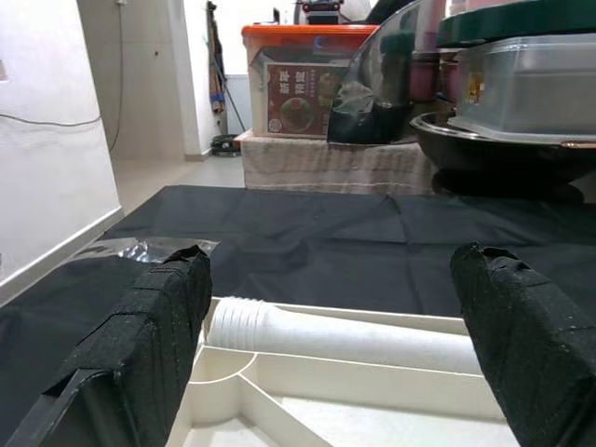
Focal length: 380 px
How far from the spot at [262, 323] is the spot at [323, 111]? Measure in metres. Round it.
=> That's roughly 0.78 m.
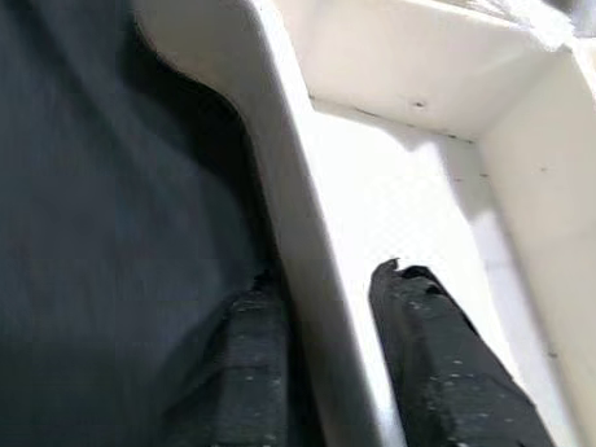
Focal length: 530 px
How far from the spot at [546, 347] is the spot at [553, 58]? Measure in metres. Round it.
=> That's roughly 0.07 m.
